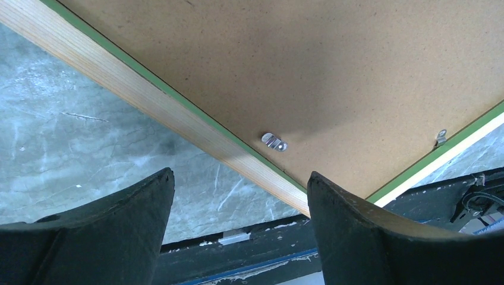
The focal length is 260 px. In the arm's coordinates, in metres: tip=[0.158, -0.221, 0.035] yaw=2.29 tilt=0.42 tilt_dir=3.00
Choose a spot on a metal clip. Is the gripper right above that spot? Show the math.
Metal clip: at (270, 139)
Spot straight below the gripper: (235, 162)
Offset right in the picture ≈ 0.024 m
Offset up in the picture ≈ 0.008 m
Picture right, in the arm's axes = (cos(yaw), sin(yaw)) = (cos(2.29), sin(2.29)) = (-0.659, 0.752)
Picture up, in the arm's axes = (-sin(yaw), cos(yaw)) = (-0.752, -0.659)
Move = offset right × picture right + offset up × picture up = 0.024 × (-0.659, 0.752) + 0.008 × (-0.752, -0.659) = (-0.022, 0.013) m
Goal = tip + move = (0.158, -0.221) + (-0.022, 0.013) = (0.136, -0.208) m
Length of the move = √((-0.022)² + 0.013²) = 0.026 m
Lined up (within 0.02 m)? 0.026 ≥ 0.02, so no
